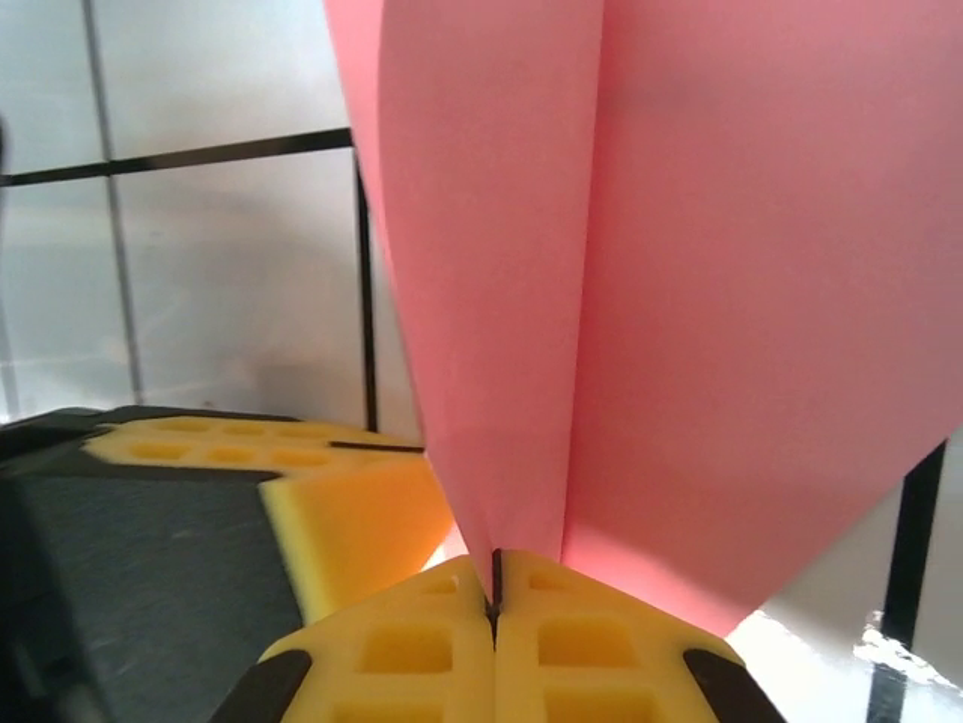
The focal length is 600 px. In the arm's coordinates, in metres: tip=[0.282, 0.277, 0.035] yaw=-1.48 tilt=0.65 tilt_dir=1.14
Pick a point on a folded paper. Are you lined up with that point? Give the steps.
Folded paper: at (632, 271)
Where the gripper would land, going straight down: (547, 544)
Offset right in the picture ≈ 0.013 m
Offset up in the picture ≈ 0.049 m
Picture right, in the arm's axes = (cos(yaw), sin(yaw)) = (cos(-1.48), sin(-1.48)) = (0.091, -0.996)
Picture up, in the arm's axes = (-sin(yaw), cos(yaw)) = (0.996, 0.091)
Move = offset right × picture right + offset up × picture up = 0.013 × (0.091, -0.996) + 0.049 × (0.996, 0.091) = (0.050, -0.008) m
New position = tip + move = (0.282, 0.277) + (0.050, -0.008) = (0.332, 0.269) m
Distance to move = √(0.050² + (-0.008)²) = 0.051 m
Lined up (within 0.02 m)? 0.051 ≥ 0.02, so no
